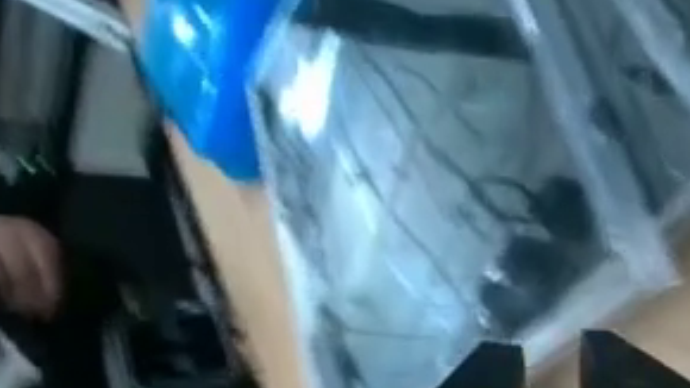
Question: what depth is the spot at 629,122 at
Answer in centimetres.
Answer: 14.7 centimetres, roughly.

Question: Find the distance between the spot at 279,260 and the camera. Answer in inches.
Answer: Looks like 12.7 inches.

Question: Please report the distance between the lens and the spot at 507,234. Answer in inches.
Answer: Roughly 6.9 inches.

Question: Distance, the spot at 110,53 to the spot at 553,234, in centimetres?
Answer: I get 53.1 centimetres.

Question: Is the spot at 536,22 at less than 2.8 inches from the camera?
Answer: nope

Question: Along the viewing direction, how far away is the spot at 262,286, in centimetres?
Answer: It's roughly 33.7 centimetres from the lens.

